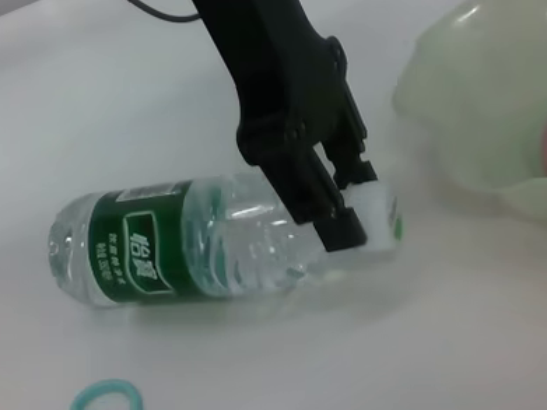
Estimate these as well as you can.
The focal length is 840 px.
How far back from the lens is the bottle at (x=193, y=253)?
41.1 centimetres

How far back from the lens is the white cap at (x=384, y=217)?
37.9 centimetres

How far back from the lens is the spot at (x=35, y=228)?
52.9 centimetres

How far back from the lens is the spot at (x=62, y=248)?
43.3 centimetres

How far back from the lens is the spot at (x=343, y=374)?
39.2 centimetres

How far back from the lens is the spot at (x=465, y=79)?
48.9 centimetres

